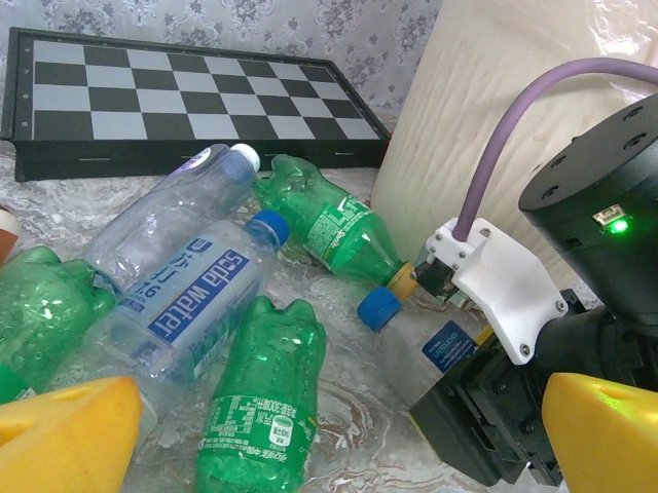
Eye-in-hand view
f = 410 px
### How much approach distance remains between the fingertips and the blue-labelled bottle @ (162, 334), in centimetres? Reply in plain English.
About 10.3cm.

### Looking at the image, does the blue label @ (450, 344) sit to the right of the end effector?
yes

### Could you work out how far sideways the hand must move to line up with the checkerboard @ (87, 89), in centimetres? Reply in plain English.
From here, 22.7cm to the left.

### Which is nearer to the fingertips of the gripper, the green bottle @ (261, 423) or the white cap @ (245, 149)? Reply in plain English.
The green bottle is nearest.

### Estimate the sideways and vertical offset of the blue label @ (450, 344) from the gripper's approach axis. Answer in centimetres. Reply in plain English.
Move the gripper 7.4cm to the right and 10.0cm down.

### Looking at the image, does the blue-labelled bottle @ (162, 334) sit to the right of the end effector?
no

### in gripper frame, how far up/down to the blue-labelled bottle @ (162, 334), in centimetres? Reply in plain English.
Shift 6.2cm down.

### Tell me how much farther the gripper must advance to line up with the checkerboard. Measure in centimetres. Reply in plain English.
Approximately 31.4cm.

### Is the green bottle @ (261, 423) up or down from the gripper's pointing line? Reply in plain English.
The gripper should go down.

